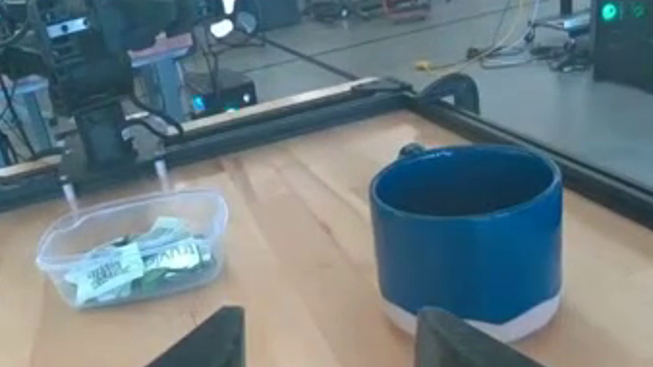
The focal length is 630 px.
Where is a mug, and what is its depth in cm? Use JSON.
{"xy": [466, 201], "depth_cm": 38.9}
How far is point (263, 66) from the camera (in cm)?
385.3
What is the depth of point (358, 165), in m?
0.62
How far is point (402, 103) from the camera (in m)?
0.75
